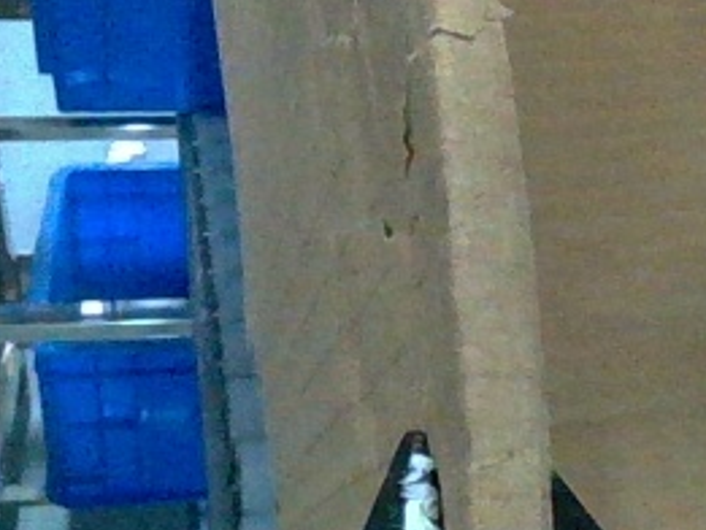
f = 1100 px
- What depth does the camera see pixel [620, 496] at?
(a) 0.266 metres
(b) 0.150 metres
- a
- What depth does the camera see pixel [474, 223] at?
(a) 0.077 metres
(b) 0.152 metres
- a
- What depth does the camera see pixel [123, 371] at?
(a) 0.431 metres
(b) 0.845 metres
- b
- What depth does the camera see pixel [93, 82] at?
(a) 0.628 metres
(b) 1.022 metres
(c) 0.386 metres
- a
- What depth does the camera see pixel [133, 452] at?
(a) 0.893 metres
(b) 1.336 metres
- a
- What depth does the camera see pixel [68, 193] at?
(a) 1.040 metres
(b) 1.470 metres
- a
